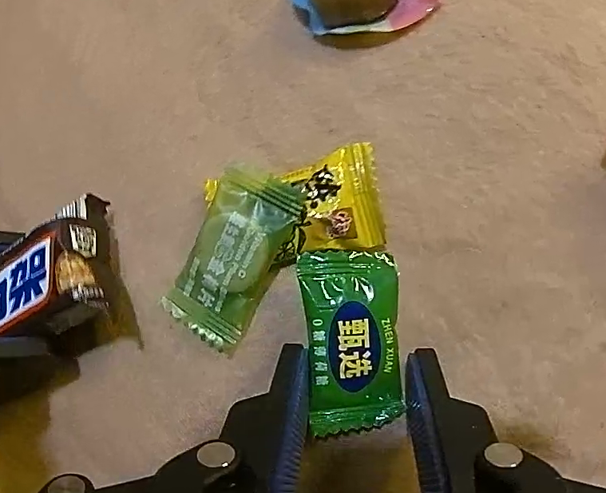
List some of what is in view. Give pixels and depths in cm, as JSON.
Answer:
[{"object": "dark green candy", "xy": [353, 339], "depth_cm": 11.6}, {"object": "yellow candy", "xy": [338, 196], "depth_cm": 12.5}, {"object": "light green candy", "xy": [234, 256], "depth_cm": 12.7}, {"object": "bench", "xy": [549, 252], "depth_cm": 11.9}]

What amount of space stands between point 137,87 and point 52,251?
0.204 ft

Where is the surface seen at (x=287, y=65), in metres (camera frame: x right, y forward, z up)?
(-0.005, 0.140, 0.054)

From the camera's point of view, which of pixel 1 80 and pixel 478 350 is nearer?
pixel 478 350

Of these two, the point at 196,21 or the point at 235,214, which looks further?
the point at 196,21

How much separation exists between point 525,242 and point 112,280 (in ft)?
0.38

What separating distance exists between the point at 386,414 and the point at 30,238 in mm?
106

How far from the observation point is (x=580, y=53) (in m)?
0.12

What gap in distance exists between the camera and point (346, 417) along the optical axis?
0.12 meters

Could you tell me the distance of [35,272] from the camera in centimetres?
12.0

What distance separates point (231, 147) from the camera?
14.1cm

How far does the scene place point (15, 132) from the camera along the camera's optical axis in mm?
159

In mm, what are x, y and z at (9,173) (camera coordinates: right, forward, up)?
(-109, 157, 26)

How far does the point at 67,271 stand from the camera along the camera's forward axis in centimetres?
11.9

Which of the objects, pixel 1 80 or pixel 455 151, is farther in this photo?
pixel 1 80

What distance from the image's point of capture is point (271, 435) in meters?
0.08

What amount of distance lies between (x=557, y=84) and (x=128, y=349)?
14.9 centimetres

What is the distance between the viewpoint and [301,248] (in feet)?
0.42
